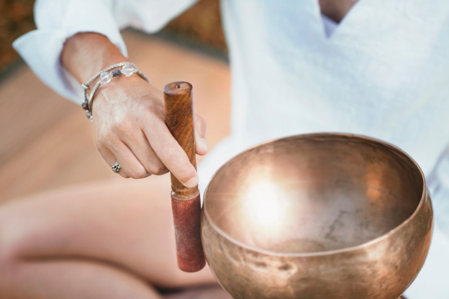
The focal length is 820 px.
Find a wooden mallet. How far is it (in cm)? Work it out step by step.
Position in the image: (178, 190)
Edge pixels: (177, 83), (191, 271)
Size in pixels = √((191 − 177)² + (271 − 83)²) = 189 px
Real size ≈ 17.1 cm
Depth = focal length × real size / size in pixels = 820 × 17.1 / 189 = 74.2 cm
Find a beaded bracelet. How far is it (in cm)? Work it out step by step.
Position in the image: (106, 80)
Edge pixels: (81, 104), (131, 62)
Size in pixels = √((131 − 81)² + (104 − 62)²) = 65 px
Real size ≈ 6.7 cm
Depth = focal length × real size / size in pixels = 820 × 6.7 / 65 = 84.5 cm
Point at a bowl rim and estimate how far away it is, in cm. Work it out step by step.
Position in the image: (323, 252)
Edge pixels: (204, 216), (425, 184)
Size in pixels = √((425 − 204)² + (216 − 184)²) = 223 px
Real size ≈ 18.3 cm
Depth = focal length × real size / size in pixels = 820 × 18.3 / 223 = 67.3 cm
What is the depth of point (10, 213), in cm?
107.6
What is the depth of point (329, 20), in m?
1.00
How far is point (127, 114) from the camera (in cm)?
77.6
